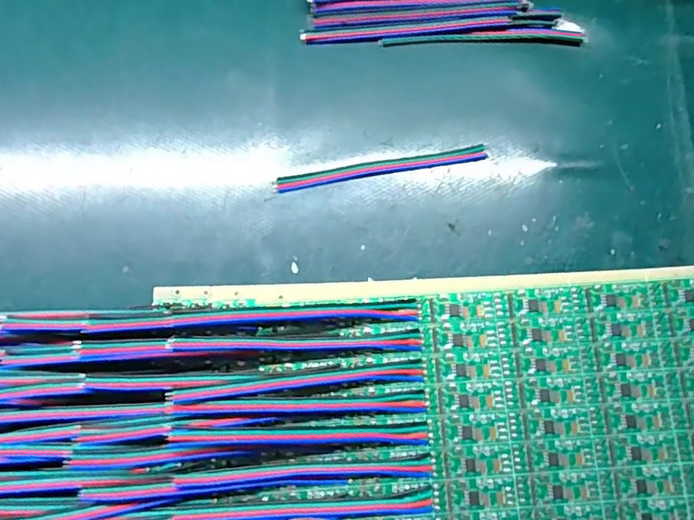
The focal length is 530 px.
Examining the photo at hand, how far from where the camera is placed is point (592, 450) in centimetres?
20.7

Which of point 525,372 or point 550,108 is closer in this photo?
point 525,372

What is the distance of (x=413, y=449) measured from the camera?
206 millimetres

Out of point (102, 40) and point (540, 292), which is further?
point (102, 40)

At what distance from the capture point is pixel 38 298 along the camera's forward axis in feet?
0.729

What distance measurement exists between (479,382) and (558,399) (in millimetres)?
32

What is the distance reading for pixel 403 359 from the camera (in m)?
0.213

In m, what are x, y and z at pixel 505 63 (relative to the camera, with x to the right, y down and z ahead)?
(0.074, -0.092, 0.247)

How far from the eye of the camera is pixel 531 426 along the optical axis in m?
0.209

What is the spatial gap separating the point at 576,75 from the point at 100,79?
222 millimetres

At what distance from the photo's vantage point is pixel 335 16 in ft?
0.812

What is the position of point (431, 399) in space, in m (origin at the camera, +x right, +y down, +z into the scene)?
(0.034, 0.055, 0.210)

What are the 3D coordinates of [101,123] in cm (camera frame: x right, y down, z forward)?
(-11.2, -6.2, 24.4)

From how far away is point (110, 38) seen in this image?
252 mm

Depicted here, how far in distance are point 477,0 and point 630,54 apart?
3.09 inches

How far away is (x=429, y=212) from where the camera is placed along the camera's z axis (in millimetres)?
235

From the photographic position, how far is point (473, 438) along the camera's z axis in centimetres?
20.8

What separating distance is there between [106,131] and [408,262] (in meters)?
0.149

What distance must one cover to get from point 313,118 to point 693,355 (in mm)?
189

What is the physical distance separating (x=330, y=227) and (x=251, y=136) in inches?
2.22
